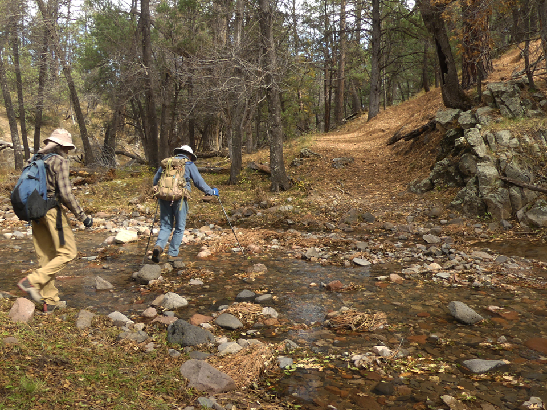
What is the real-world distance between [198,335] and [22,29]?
63.0 feet

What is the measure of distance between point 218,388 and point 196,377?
20 cm

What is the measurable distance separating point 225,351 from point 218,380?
58 centimetres

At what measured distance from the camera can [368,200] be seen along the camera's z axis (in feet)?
39.3

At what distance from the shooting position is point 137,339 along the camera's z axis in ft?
12.6

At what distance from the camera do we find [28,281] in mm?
4386

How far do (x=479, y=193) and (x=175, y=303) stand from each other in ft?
25.9

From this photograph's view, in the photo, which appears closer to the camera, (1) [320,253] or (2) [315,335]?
(2) [315,335]

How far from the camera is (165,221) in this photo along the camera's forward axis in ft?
23.3

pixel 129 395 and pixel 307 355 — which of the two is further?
pixel 307 355

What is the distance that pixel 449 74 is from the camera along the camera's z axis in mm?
12275

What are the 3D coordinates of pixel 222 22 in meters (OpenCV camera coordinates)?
(-2.18, -7.82, 16.60)

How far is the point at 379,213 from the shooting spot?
10.8 meters

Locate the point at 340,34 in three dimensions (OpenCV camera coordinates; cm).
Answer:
(368, -936, 2117)

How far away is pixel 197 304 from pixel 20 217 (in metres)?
2.27

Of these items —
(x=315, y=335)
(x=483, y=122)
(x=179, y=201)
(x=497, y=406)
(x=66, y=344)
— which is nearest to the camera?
(x=497, y=406)

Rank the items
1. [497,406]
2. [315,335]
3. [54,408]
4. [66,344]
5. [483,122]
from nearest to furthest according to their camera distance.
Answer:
[54,408] < [497,406] < [66,344] < [315,335] < [483,122]

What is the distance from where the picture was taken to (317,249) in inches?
305

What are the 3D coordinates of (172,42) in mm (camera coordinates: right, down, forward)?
(-4923, -7905, 18937)

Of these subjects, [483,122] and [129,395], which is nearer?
[129,395]

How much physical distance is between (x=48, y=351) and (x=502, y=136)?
10884 millimetres

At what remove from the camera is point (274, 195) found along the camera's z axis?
13009 mm

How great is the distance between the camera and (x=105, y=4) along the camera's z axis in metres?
20.4
